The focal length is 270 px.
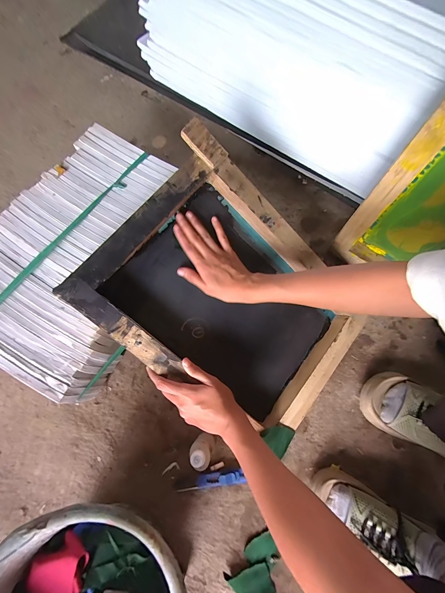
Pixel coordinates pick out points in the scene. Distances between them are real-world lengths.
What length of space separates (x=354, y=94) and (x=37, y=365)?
0.636 meters

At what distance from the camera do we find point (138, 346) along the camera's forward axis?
370 millimetres

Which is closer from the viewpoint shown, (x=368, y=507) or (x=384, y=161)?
(x=368, y=507)

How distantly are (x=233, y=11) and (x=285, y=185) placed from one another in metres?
0.308

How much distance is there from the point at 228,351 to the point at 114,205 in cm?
31.0

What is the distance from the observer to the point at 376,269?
31.8cm

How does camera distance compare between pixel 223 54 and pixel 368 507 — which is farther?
pixel 223 54

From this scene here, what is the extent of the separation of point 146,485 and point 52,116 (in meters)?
0.857

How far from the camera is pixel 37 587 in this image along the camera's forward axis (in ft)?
1.082

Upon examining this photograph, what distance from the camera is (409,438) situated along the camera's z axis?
437mm

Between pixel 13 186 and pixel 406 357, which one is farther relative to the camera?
pixel 13 186

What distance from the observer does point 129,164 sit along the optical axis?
47.2cm

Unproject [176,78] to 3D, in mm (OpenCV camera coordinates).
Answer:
(-103, -494, 607)

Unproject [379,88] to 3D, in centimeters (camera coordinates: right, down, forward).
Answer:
(23.4, -31.1, 40.0)

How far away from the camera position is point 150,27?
1.805 feet

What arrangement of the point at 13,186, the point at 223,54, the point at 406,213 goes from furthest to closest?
the point at 13,186 → the point at 223,54 → the point at 406,213

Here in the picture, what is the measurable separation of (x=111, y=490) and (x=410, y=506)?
1.622 feet

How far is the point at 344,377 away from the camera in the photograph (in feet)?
1.641

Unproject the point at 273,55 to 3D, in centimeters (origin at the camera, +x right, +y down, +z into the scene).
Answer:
(8.5, -40.3, 44.7)

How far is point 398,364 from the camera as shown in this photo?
507 millimetres

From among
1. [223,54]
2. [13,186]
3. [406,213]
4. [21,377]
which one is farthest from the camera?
[13,186]

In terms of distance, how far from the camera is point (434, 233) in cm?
45.7

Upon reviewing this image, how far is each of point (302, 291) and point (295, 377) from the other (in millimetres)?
191
